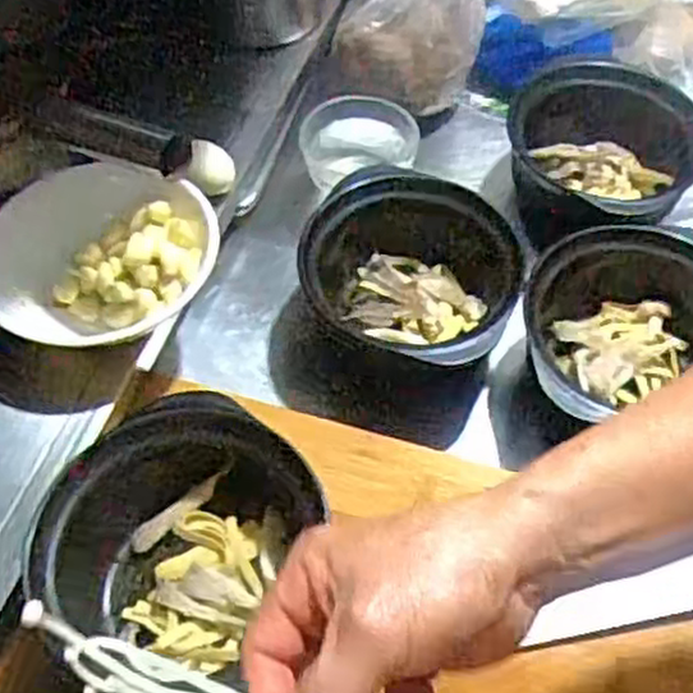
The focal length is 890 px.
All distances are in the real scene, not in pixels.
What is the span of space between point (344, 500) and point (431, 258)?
22.1 cm

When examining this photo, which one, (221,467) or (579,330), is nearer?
(221,467)

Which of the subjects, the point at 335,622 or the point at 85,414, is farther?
the point at 85,414

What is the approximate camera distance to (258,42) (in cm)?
81.3

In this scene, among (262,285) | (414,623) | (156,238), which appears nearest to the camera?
(414,623)

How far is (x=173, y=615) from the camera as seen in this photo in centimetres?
54.8

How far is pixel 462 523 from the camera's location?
36.1cm

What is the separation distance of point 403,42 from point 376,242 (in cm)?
20.8

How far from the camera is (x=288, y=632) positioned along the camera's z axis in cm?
36.9

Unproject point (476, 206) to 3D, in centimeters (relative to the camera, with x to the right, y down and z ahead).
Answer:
(10.4, -11.2, 70.4)

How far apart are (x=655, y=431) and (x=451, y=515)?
0.306 feet

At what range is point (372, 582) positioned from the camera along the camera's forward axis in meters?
0.345

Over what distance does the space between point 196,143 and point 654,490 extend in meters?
0.485

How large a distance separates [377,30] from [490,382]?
0.341 m

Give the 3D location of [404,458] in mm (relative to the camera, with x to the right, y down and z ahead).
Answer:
(41, 79, 630)

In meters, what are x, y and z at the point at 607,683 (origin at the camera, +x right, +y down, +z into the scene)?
(0.161, 0.207, 0.548)

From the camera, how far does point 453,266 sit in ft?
2.369

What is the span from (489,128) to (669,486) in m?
0.560

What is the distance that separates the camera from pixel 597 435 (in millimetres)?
377

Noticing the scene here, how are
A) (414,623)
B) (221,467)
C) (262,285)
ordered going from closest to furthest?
(414,623)
(221,467)
(262,285)

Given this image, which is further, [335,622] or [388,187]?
[388,187]

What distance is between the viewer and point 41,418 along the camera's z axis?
620mm

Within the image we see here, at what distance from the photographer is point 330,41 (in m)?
0.808
